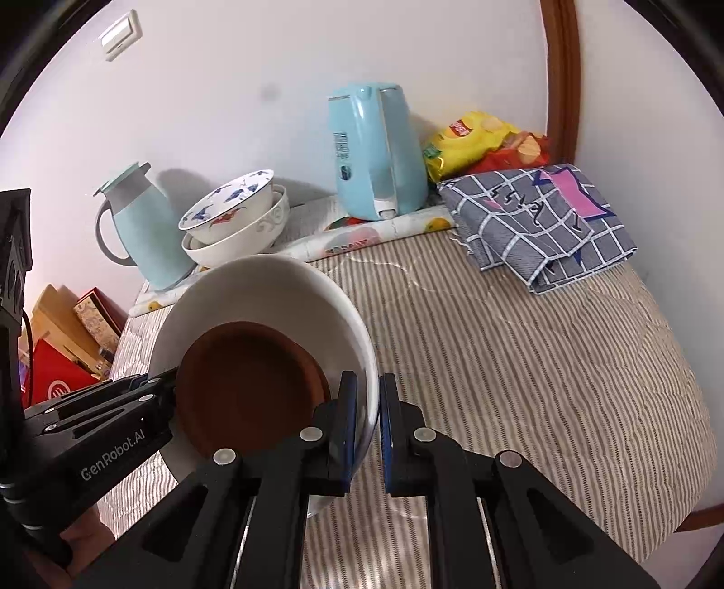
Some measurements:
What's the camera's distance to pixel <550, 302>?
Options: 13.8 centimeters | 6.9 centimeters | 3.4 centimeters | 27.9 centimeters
27.9 centimeters
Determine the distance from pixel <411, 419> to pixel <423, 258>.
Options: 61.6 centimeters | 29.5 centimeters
29.5 centimeters
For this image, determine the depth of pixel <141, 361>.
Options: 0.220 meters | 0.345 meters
0.345 meters
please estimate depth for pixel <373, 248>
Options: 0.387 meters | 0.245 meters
0.387 meters
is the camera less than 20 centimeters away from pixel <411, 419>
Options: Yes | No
Yes
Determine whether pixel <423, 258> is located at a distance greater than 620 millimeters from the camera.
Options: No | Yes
No
